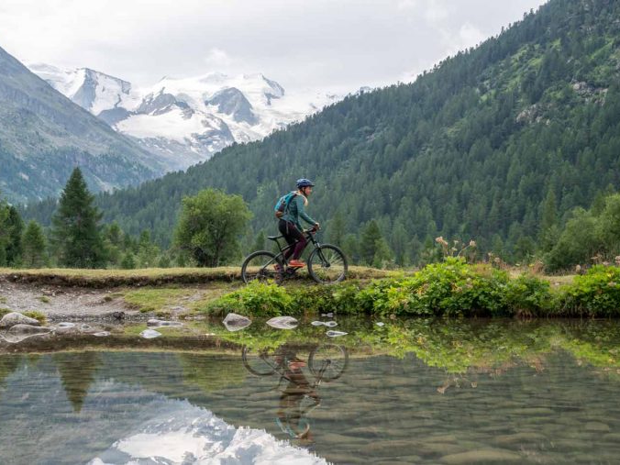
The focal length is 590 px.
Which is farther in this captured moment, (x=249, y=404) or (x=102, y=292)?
(x=102, y=292)

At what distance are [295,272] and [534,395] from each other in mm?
12884

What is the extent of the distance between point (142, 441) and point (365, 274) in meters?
15.1

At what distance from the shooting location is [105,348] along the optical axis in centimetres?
1118

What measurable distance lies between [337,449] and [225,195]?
7401cm

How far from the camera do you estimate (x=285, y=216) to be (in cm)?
1802

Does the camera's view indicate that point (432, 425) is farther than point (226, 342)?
No

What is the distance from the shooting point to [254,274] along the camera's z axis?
19.9m

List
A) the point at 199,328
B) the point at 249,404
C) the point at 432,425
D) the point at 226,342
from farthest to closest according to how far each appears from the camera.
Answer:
the point at 199,328
the point at 226,342
the point at 249,404
the point at 432,425

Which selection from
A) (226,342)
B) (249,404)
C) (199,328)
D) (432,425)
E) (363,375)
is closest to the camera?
(432,425)

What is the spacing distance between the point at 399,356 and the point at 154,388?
13.6ft

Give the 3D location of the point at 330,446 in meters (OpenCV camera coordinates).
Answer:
(0.18, 1.87, 5.15)

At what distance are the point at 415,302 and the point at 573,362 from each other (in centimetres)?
814

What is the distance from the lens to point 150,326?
50.7 ft

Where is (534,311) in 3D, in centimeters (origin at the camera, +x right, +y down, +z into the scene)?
(619, 218, 1621)

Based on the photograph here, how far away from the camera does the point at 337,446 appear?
5138 mm

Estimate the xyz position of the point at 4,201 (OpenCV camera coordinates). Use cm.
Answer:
(-2867, -292, 5549)

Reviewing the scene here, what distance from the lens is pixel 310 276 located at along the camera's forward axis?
19.6 metres

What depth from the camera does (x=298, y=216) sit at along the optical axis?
18051 mm

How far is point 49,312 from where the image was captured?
17683 mm

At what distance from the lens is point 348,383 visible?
766cm

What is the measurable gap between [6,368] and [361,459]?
6.62m

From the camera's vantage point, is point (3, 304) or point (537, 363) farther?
point (3, 304)
